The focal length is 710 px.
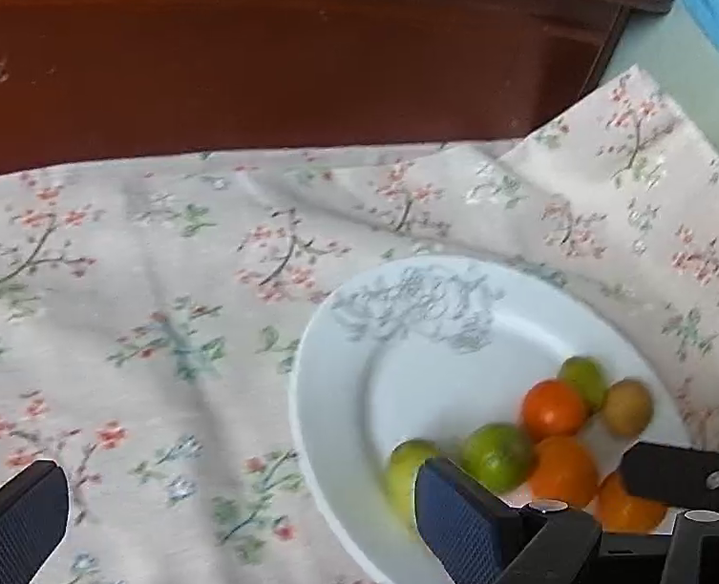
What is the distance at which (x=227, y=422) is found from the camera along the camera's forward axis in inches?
10.86

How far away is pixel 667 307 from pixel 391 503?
0.244 m

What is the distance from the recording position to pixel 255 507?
25.5 centimetres

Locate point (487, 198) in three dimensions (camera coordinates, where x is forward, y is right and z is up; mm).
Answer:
(427, 78, 56)

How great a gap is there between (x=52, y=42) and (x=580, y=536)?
11.21 inches

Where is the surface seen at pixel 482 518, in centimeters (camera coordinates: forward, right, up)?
(11.6, 2.2, -3.8)

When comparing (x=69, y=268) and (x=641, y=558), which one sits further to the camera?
(x=69, y=268)

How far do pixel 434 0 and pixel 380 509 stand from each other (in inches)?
9.92

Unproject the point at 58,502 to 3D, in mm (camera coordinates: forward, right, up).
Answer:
(130, -60, -43)

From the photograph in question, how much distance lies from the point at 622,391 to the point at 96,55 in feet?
0.942

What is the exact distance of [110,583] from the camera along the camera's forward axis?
0.710 feet

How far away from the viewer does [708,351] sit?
1.311ft

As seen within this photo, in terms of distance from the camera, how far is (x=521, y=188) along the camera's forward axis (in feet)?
1.434

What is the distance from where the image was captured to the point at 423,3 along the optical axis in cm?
35.0

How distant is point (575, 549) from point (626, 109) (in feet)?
1.214

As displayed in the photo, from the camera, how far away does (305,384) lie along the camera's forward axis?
0.282 m

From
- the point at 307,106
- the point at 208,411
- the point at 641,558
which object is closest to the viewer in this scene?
the point at 641,558

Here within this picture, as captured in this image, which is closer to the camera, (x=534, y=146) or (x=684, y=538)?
(x=684, y=538)

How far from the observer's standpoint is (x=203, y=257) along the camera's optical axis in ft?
1.074

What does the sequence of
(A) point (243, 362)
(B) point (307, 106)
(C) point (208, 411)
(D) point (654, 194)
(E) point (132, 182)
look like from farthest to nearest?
1. (D) point (654, 194)
2. (B) point (307, 106)
3. (E) point (132, 182)
4. (A) point (243, 362)
5. (C) point (208, 411)

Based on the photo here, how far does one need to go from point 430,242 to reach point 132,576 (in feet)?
0.754

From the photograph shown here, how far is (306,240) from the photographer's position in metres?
0.349

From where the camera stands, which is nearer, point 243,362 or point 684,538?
point 684,538
